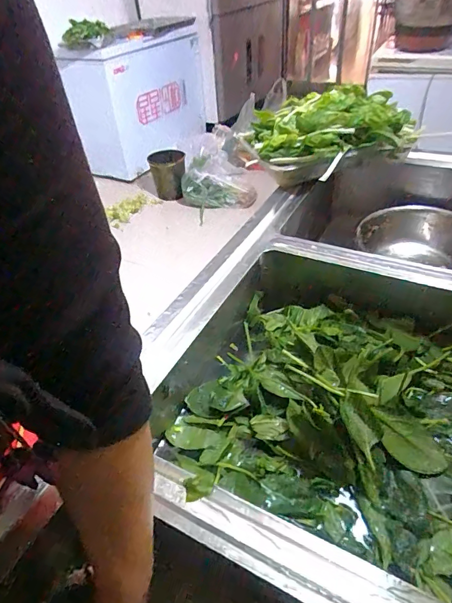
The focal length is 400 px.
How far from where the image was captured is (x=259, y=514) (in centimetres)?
35.9

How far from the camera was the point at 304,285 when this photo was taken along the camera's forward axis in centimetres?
71.0

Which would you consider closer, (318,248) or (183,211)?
(318,248)

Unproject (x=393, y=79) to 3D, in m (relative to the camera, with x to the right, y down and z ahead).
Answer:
(0.699, -0.929, 1.658)

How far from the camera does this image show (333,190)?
91.7 centimetres

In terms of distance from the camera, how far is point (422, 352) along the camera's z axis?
1.917 ft

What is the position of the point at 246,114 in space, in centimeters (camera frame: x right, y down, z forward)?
(13.0, -117.1, 247.9)

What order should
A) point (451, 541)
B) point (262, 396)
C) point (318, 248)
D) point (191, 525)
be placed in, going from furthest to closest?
point (318, 248)
point (262, 396)
point (451, 541)
point (191, 525)

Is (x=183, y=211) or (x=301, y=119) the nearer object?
(x=301, y=119)

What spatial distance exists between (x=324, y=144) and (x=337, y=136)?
0.101 feet

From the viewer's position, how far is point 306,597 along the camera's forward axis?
31.0 centimetres

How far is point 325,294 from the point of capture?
69.8 centimetres

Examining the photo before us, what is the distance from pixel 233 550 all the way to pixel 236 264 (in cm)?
41.2

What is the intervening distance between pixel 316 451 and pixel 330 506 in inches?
2.34

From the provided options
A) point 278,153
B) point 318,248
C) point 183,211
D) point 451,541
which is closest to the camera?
point 451,541

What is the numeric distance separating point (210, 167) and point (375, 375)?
187.5cm

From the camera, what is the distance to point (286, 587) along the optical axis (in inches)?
12.35

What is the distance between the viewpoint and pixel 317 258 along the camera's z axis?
65.3cm

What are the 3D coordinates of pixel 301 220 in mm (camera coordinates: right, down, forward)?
(193, -209, 1018)

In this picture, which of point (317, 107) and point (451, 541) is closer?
point (451, 541)

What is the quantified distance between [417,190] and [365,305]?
1.438ft

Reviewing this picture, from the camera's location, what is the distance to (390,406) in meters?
0.51

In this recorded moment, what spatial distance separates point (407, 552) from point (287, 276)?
1.428 ft
